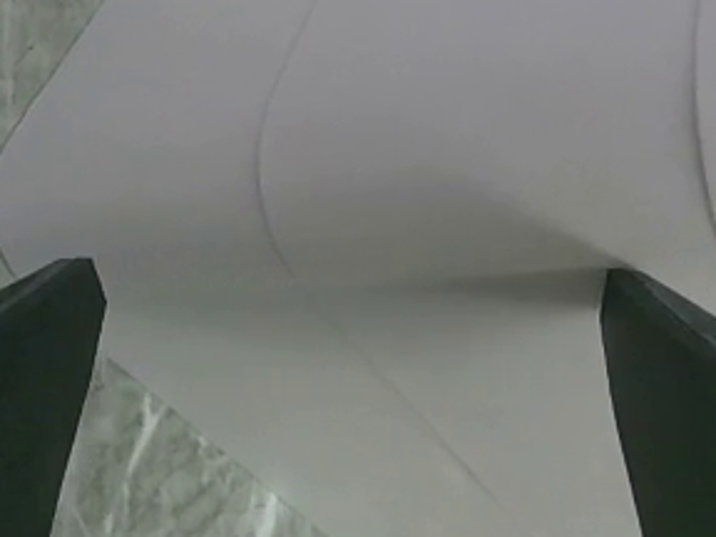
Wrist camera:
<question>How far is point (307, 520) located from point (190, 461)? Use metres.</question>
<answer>They're about 0.056 m apart.</answer>
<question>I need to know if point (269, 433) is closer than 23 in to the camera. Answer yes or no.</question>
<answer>Yes</answer>
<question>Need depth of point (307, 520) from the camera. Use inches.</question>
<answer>Roughly 12.0 in from the viewpoint.</answer>
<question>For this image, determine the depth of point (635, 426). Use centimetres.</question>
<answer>About 13.3 cm.</answer>
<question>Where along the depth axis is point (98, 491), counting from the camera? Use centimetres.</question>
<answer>That's 23.9 cm.</answer>
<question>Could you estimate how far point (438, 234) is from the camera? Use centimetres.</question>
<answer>That's 15.5 cm.</answer>
